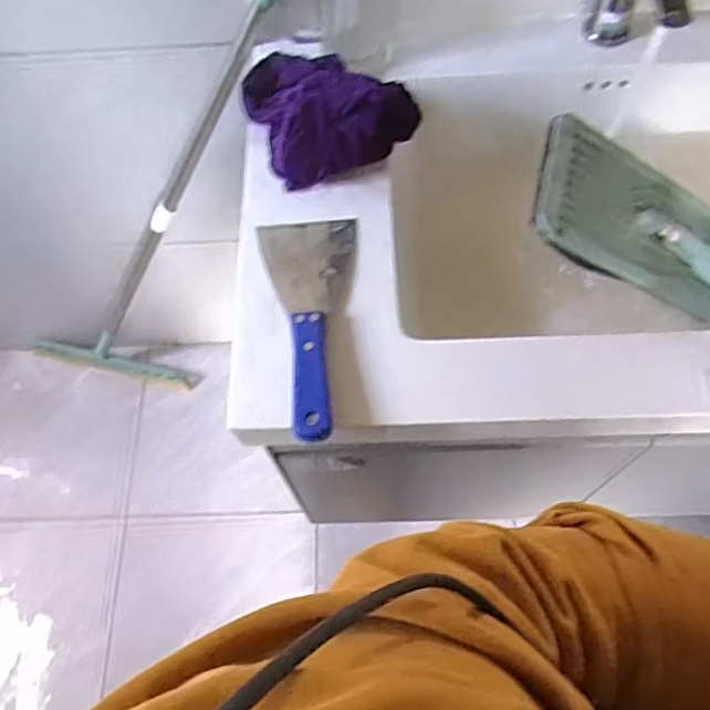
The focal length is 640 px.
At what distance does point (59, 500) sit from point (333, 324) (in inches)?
42.20

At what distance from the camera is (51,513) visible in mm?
1366

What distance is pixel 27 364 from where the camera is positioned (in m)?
1.48

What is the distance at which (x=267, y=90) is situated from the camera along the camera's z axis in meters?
0.67

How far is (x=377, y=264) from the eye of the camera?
1.960 feet

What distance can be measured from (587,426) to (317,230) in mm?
311

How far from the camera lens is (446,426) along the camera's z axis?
1.916 feet

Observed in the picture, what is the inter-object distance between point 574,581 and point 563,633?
0.02 metres

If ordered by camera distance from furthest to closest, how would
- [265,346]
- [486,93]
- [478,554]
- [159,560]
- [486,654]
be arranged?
[159,560], [486,93], [265,346], [478,554], [486,654]

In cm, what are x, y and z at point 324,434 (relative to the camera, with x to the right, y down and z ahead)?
(-2.4, 6.4, 51.4)

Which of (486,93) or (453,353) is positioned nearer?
(453,353)

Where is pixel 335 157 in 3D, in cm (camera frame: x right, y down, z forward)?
(-1.9, -19.4, 62.6)

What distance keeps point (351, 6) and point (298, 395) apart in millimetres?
424

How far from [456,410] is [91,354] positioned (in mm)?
1126

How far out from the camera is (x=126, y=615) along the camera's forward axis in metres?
1.29

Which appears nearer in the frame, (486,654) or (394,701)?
(394,701)

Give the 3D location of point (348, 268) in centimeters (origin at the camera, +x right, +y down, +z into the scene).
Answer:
(-0.6, -8.1, 59.8)

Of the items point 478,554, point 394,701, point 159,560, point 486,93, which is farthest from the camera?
point 159,560

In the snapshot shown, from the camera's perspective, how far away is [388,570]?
25.9 cm

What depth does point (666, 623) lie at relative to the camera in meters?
0.27

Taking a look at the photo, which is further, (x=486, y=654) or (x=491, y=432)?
(x=491, y=432)

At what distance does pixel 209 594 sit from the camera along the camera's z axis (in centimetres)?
129.7

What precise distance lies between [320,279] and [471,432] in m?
0.20
